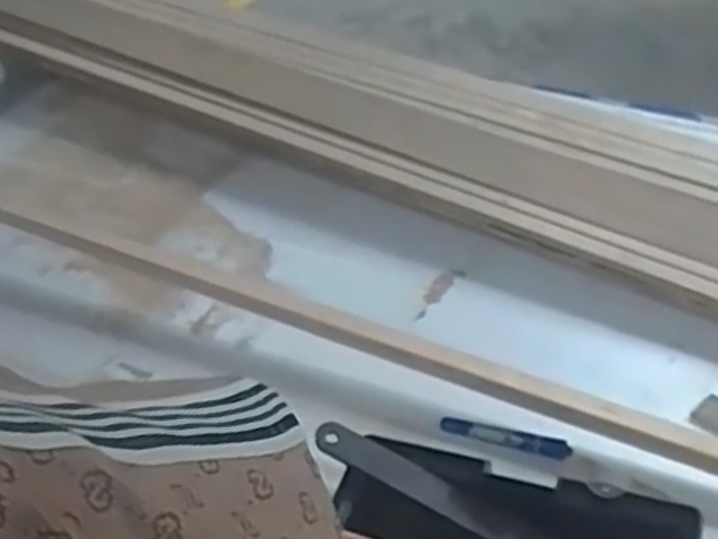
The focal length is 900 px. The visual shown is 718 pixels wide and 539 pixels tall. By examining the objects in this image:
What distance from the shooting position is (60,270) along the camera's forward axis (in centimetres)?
119.6

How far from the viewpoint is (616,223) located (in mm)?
1087

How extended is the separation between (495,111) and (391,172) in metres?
0.18

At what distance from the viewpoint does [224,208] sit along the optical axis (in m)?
1.31

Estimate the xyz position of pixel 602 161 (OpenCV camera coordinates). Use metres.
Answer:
(0.321, -0.142, 1.160)

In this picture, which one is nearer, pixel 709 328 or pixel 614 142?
pixel 709 328

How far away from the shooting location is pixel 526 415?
91.1 cm

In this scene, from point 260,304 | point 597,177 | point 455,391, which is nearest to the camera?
point 455,391

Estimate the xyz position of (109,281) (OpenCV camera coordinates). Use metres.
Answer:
(-0.310, 0.015, 1.161)

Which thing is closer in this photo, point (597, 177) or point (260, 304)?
point (260, 304)

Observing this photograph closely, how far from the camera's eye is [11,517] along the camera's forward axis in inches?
8.81

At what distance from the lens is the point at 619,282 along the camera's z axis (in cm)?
104.2

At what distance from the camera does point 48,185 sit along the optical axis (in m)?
1.37

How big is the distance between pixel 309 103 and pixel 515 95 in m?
0.31

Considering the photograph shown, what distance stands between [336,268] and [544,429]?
0.39 metres

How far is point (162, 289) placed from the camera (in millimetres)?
1131

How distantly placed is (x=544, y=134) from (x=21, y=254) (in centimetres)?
71.7

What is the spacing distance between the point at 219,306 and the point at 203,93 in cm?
45.8

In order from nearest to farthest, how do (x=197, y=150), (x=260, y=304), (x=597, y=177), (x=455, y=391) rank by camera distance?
(x=455, y=391) → (x=260, y=304) → (x=597, y=177) → (x=197, y=150)

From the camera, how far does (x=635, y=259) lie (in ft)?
3.42

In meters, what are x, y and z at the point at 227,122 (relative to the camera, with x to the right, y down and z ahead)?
(-0.197, -0.224, 1.399)

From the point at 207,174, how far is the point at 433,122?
362 mm

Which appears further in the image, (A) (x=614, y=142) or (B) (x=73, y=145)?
(B) (x=73, y=145)
